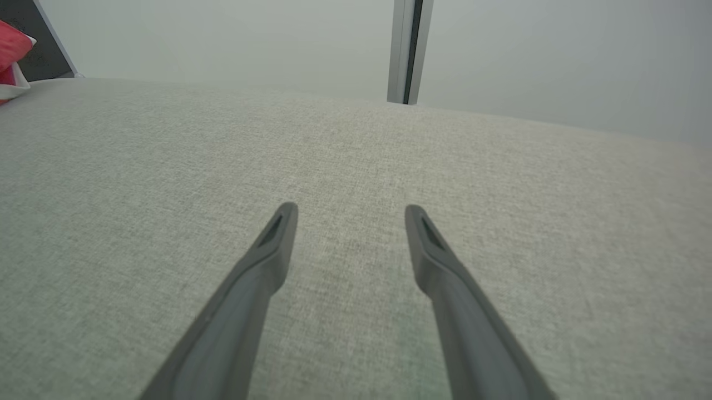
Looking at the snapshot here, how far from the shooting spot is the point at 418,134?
22.9 cm

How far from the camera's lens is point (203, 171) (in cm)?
18.0

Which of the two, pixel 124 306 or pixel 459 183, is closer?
pixel 124 306

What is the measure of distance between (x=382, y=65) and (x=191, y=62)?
49.1cm

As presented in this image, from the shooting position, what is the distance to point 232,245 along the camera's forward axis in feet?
0.44

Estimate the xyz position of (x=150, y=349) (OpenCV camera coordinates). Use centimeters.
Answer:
(-7.6, 5.7, 9.7)

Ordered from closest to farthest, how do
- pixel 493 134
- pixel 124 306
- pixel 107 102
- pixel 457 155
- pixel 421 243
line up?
pixel 421 243 < pixel 124 306 < pixel 457 155 < pixel 493 134 < pixel 107 102

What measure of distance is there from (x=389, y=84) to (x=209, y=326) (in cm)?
58.5

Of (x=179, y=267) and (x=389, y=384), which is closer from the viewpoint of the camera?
(x=389, y=384)

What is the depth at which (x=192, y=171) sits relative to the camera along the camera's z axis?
180mm

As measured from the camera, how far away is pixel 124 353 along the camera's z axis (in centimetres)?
9.6

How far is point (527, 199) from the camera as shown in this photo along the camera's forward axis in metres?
0.16

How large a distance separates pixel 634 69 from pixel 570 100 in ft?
0.33

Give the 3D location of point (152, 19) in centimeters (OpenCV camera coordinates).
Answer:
(-48.9, -42.8, 63.1)

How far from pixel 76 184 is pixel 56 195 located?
1.2 centimetres

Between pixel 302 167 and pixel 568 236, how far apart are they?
0.16 metres

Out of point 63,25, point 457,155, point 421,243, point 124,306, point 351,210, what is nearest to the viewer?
point 421,243

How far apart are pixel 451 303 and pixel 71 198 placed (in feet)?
0.73

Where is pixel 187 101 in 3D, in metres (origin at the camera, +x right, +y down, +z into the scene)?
(-0.178, -0.101, 0.285)

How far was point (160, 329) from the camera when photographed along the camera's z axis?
4.04 inches

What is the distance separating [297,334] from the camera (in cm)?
10.2

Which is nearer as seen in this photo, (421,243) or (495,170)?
(421,243)

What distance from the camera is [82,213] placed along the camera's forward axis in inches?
5.90
